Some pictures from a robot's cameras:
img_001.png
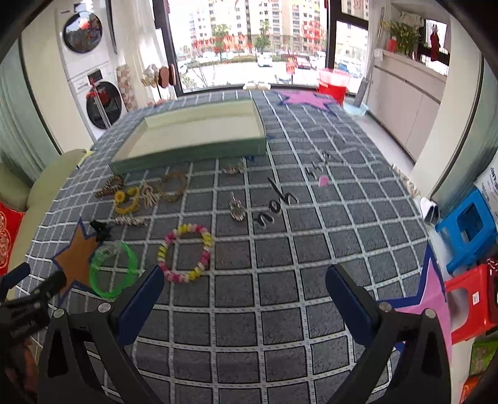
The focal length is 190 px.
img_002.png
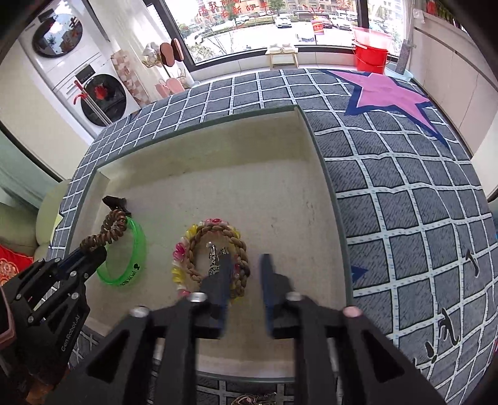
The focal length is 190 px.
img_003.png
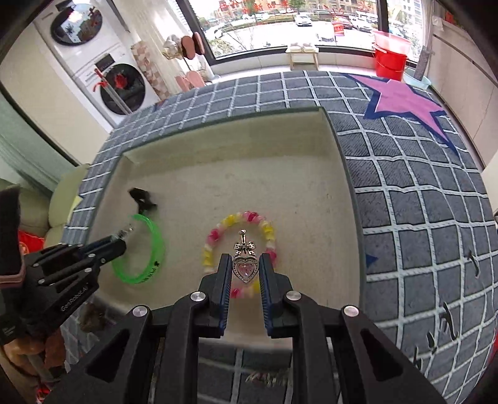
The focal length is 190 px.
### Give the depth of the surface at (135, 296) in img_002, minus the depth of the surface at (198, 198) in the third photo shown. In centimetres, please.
-4.9 centimeters

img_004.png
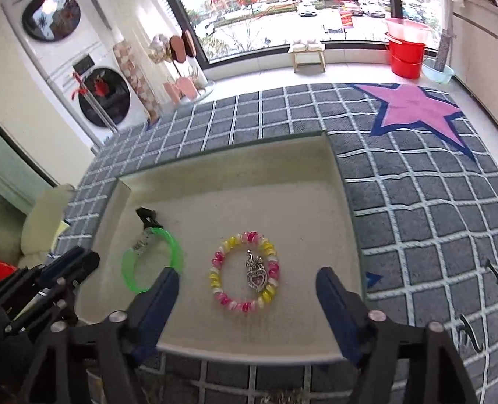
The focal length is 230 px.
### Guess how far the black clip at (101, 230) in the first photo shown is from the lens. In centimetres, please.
21.4 centimeters

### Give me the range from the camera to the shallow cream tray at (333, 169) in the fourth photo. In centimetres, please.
21.2 centimeters

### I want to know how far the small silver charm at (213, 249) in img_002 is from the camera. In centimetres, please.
14.2 centimeters

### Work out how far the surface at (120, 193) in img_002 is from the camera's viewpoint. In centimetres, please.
21.5 centimeters

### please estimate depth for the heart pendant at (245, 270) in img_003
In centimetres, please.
12.8 centimeters

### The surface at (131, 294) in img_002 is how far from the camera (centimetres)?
14.6 centimeters

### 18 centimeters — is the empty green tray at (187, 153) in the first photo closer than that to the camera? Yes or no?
No

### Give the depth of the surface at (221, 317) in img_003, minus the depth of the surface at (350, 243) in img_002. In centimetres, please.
-5.8 centimeters

